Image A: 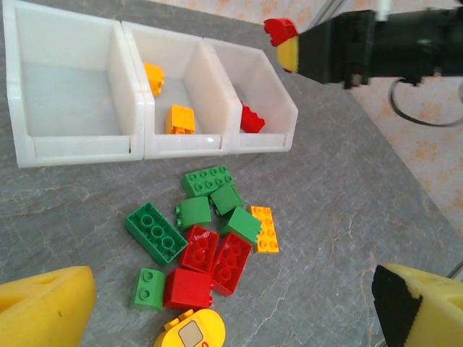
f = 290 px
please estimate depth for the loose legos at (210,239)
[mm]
329
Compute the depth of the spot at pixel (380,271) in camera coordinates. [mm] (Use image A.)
88
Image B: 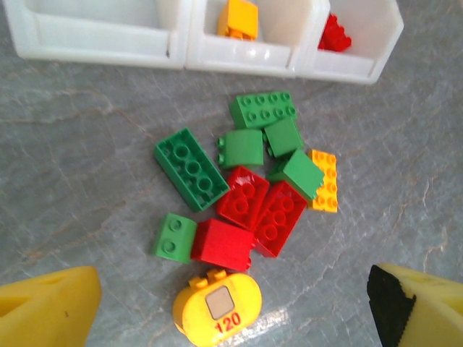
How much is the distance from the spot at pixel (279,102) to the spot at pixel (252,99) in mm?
32
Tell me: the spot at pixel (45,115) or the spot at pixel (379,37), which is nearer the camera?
spot at pixel (45,115)
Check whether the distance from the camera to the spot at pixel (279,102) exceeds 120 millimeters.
yes
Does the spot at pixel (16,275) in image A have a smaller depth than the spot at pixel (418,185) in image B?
yes
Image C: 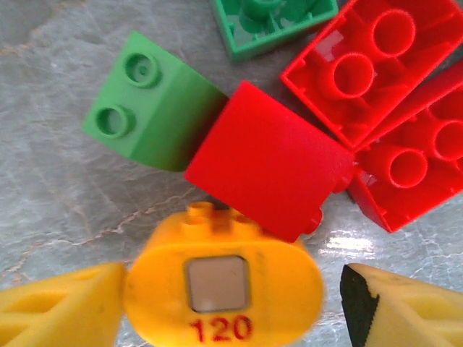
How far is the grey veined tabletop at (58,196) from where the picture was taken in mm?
113
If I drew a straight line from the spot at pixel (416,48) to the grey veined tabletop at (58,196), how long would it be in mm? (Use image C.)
136
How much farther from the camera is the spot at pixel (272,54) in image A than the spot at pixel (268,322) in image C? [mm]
596
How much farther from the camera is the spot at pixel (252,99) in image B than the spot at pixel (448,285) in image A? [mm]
205
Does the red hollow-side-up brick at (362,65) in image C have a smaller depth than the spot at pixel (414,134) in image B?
yes
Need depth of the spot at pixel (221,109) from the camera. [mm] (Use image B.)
283
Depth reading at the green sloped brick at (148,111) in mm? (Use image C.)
79
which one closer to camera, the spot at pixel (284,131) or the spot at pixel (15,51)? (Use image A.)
spot at pixel (15,51)
